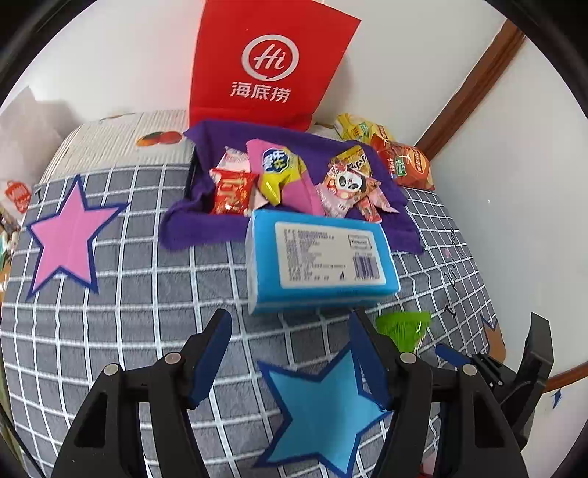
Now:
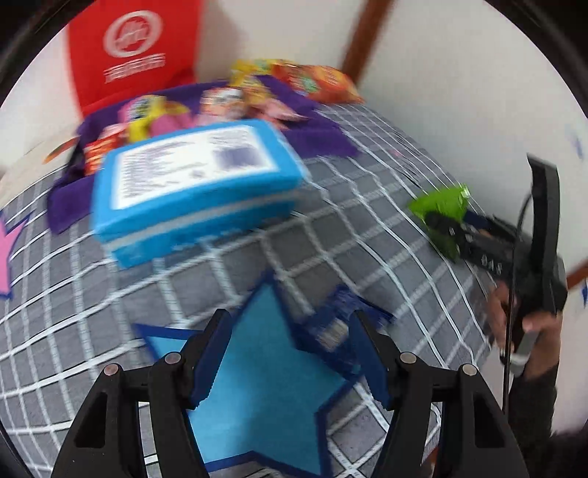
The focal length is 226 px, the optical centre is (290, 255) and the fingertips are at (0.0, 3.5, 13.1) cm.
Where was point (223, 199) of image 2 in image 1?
[349, 295]
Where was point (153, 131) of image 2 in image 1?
[284, 192]
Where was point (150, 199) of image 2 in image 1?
[309, 287]
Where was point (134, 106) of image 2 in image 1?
[271, 156]
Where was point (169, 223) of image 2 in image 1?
[310, 301]
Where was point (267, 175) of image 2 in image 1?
[379, 287]
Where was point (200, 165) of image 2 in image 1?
[341, 266]
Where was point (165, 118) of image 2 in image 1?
[299, 184]
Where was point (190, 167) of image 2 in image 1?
[335, 267]
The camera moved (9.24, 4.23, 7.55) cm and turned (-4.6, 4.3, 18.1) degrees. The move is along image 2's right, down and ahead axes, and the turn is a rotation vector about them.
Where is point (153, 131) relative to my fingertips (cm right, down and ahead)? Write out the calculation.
In image 1: (284, 192)
Lens distortion: too large to triangulate
Depth by eye ≈ 18.0 cm
Right of the camera ≈ -14.6 cm
Down from the camera ≈ -13.1 cm
From the fingertips = (right, down, depth) − fingertips = (-14.6, -13.1, 18.0) − (0.0, 3.5, 13.1) = (-14.6, -16.6, 4.9) cm
Between the fingers? no
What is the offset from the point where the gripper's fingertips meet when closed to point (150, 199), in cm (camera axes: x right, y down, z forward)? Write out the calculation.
In image 1: (309, 287)
Lens distortion: too large to triangulate
Depth by eye ≈ 11.6 cm
Right of the camera ≈ -8.6 cm
Down from the camera ≈ -3.4 cm
From the fingertips = (right, down, depth) − fingertips = (-8.6, -3.4, 11.6) − (0.0, 3.5, 13.1) = (-8.6, -6.9, -1.5) cm
Between the fingers? no
